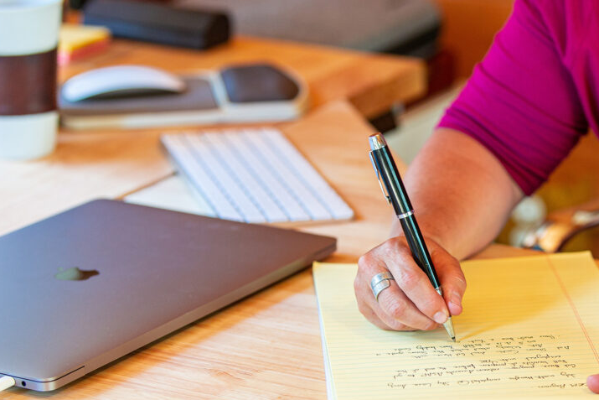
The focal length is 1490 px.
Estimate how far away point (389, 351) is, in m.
0.965
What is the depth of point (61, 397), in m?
0.920
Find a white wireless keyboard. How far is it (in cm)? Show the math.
Position in the image: (255, 176)
Edge pixels: (160, 141), (353, 213)
Size in pixels = sqrt((353 - 160)^2 + (213 - 141)^2) = 206 px
Physical size ≈ 17.7 cm
Depth = focal length * physical size / size in pixels = 1490 * 17.7 / 206 = 128.0 cm
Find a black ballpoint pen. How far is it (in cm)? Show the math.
Position in the image: (403, 213)
Edge pixels: (372, 137), (454, 339)
Size in pixels = sqrt((454 - 372)^2 + (339 - 137)^2) = 218 px
Physical size ≈ 14.7 cm
Depth = focal length * physical size / size in pixels = 1490 * 14.7 / 218 = 100.5 cm
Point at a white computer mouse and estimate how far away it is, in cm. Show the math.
Position in the image: (120, 82)
Edge pixels: (62, 86), (182, 80)
Size in pixels = sqrt((182 - 62)^2 + (86 - 80)^2) = 120 px
Physical size ≈ 12.0 cm
Depth = focal length * physical size / size in pixels = 1490 * 12.0 / 120 = 149.0 cm
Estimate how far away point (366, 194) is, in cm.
126.6
